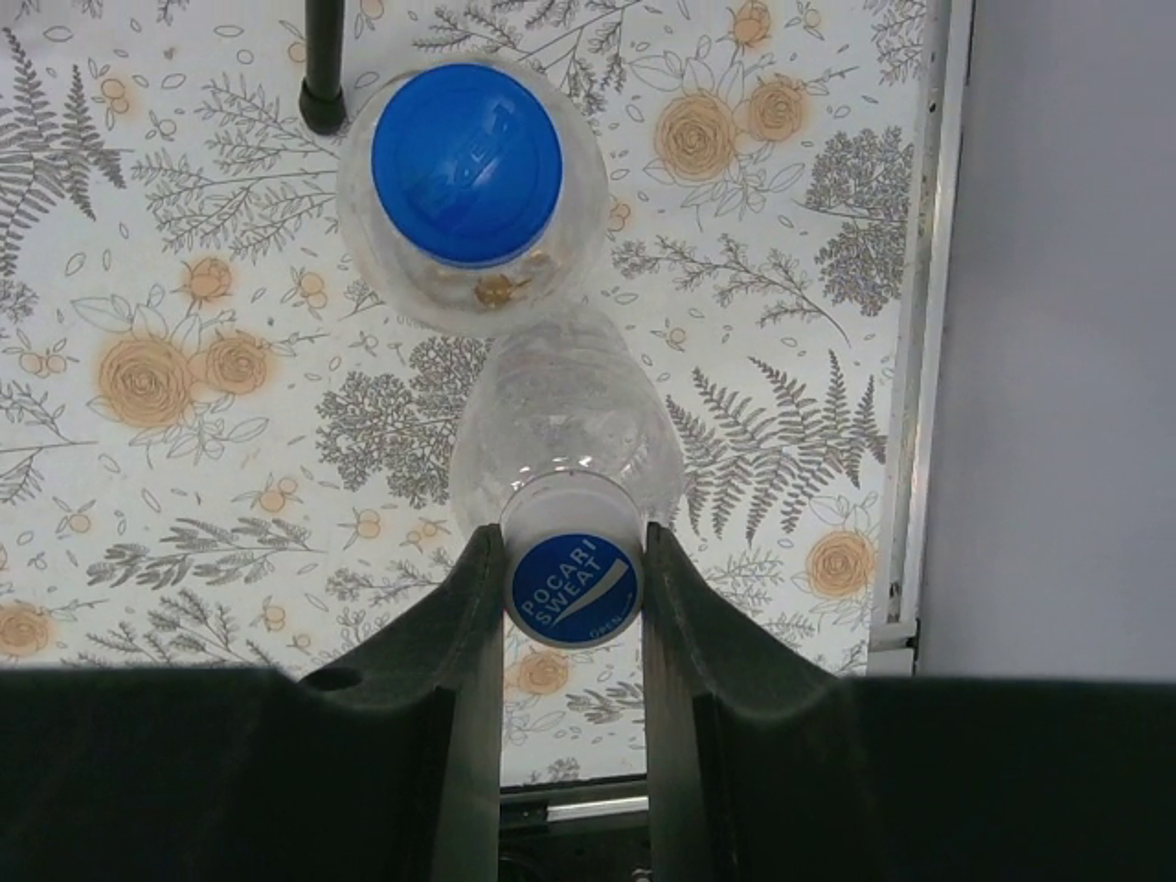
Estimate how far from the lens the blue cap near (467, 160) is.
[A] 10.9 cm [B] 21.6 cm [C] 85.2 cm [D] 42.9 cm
[A] 10.9 cm

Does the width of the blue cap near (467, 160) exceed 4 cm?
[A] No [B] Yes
[A] No

